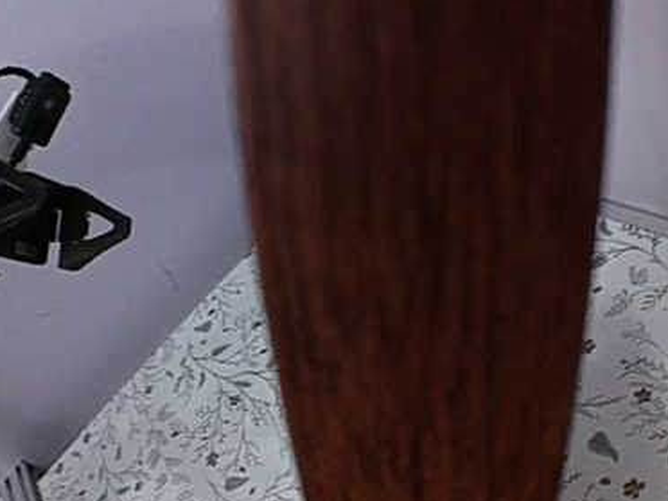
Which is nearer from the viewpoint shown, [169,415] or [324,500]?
[324,500]

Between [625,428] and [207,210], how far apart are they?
0.652 m

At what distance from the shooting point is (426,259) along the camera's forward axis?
4.3cm

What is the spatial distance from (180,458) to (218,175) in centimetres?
41.0

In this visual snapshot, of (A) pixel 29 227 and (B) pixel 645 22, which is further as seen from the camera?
(A) pixel 29 227

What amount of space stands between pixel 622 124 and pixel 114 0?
0.627m

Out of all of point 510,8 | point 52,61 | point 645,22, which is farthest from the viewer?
point 52,61

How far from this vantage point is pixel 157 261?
87.4 cm

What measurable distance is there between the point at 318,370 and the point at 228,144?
2.839 ft

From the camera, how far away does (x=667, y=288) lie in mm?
499

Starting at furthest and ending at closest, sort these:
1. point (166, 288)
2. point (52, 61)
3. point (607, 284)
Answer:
point (166, 288), point (52, 61), point (607, 284)

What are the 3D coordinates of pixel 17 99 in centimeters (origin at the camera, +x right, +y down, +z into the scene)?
(-25.4, -11.1, 43.3)

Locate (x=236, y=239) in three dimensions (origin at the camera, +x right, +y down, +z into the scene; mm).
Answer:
(-151, -15, 937)

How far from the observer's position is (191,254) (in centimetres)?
90.3

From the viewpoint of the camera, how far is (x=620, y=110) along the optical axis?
492 millimetres

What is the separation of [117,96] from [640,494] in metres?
0.743

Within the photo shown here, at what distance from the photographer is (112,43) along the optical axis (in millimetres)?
736

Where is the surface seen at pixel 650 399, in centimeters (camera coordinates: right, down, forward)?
(25.4, 12.8, 44.5)

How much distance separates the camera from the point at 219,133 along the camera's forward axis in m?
0.870

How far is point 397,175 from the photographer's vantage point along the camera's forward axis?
4.1 cm

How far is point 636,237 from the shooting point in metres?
0.551

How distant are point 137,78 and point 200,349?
36.5cm

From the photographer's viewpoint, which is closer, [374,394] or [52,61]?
[374,394]
